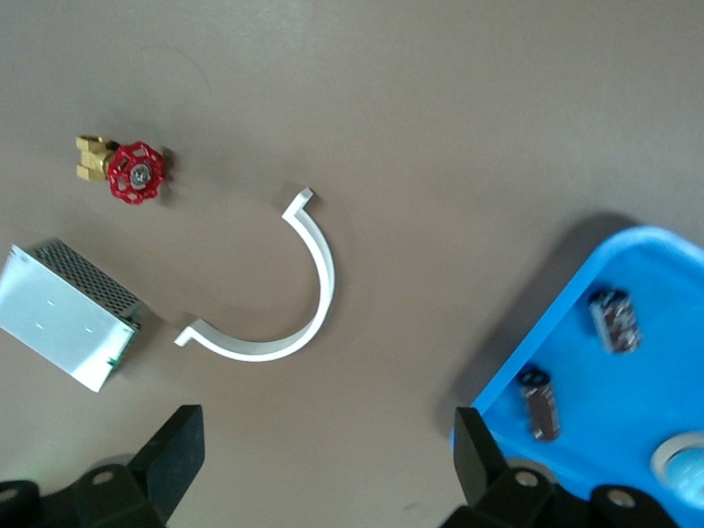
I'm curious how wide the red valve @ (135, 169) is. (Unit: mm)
42 mm
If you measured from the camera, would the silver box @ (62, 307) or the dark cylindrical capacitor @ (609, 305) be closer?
the dark cylindrical capacitor
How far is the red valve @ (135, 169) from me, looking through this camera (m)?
0.340 m
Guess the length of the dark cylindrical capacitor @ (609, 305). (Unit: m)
0.052 m
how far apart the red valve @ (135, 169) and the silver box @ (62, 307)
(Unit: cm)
16.3 cm
